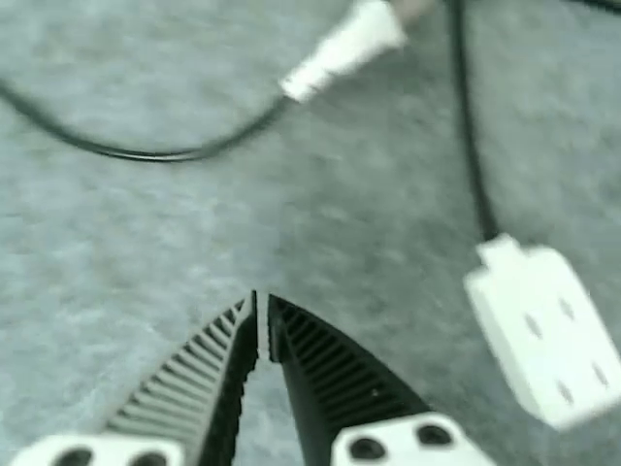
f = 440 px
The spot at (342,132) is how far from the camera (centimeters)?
12.2
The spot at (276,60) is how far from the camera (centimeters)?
12.1
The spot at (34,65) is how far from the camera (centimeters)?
12.4
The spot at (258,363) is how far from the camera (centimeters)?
12.6
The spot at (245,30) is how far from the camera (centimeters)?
12.1
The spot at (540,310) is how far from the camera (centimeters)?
11.8
